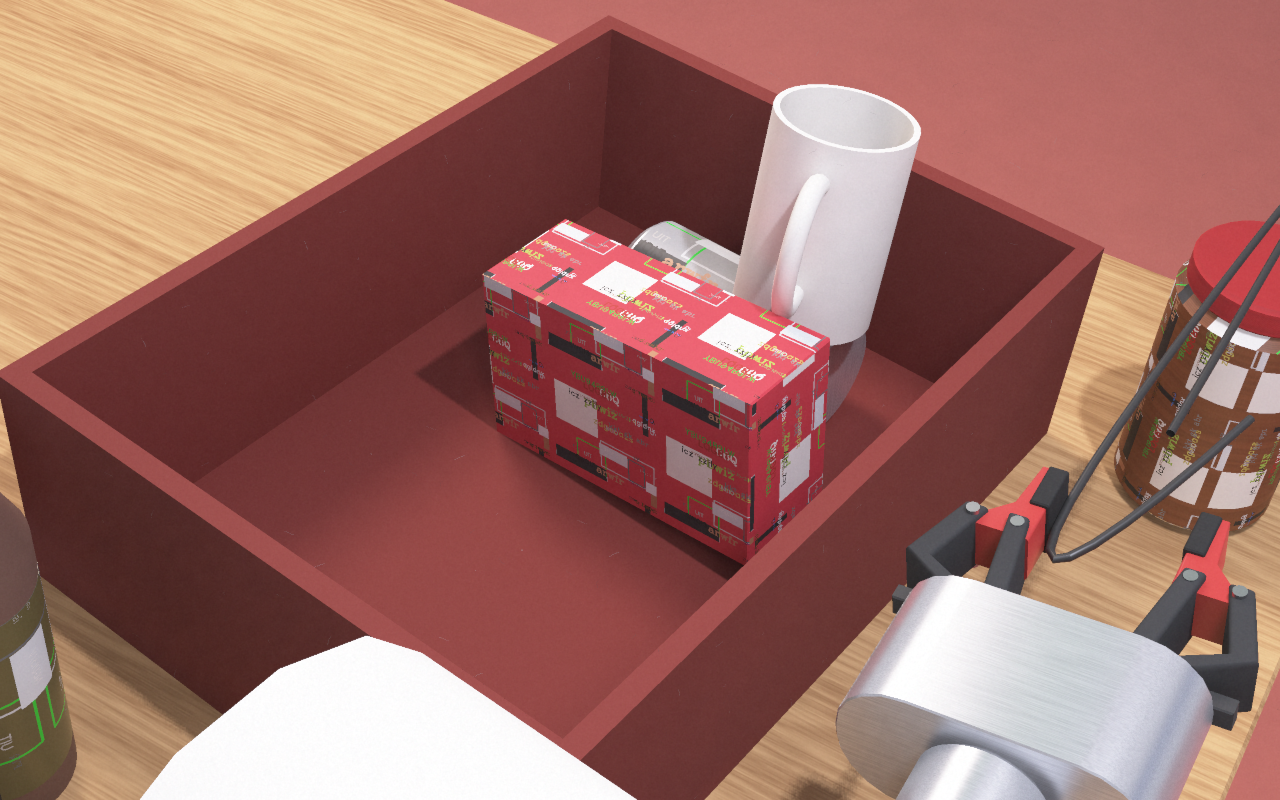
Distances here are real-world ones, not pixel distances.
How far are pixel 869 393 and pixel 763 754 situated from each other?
0.242 meters

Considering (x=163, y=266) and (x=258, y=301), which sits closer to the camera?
(x=258, y=301)

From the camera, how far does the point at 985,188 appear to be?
2213 mm

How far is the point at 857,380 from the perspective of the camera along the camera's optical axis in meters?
0.951

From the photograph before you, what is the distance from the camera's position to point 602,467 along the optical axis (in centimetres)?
85.8

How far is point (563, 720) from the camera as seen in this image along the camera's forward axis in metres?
0.771

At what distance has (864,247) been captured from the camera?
82.4 cm

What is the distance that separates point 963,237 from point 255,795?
0.661 meters

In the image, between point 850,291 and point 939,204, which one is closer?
point 850,291

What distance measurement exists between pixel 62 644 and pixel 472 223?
30.4 centimetres

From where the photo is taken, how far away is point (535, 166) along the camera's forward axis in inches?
38.31

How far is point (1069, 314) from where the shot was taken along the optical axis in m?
0.862

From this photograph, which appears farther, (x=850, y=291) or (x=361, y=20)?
(x=361, y=20)

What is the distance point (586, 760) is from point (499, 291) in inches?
11.21

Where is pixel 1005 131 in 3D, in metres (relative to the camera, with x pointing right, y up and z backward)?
(0.466, 0.343, -2.312)

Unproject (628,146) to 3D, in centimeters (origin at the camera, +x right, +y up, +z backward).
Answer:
(-0.6, 14.1, -100.8)

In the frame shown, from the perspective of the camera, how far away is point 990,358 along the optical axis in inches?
31.07

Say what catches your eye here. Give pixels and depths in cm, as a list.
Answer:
- mug (826, 207): 80.9 cm
